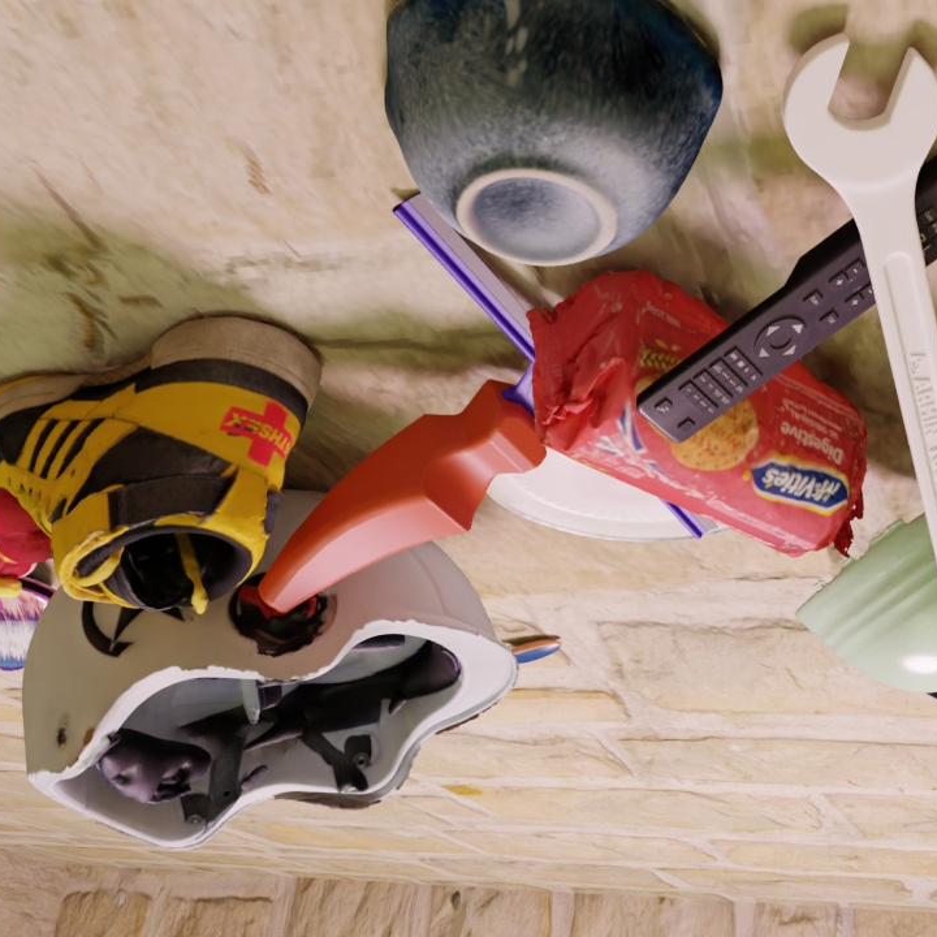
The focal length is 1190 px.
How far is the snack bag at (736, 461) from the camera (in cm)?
50.4
